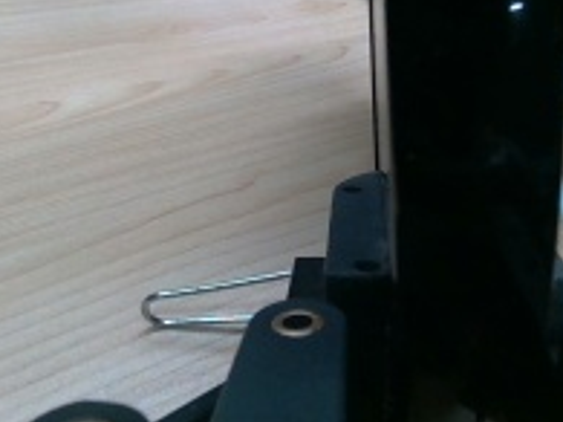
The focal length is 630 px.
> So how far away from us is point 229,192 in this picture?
0.255m.
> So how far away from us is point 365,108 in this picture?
0.317m.
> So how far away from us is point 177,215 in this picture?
0.241m.
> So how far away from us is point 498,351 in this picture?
0.067m.
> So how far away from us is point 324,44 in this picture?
0.373m.
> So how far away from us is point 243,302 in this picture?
0.210m.
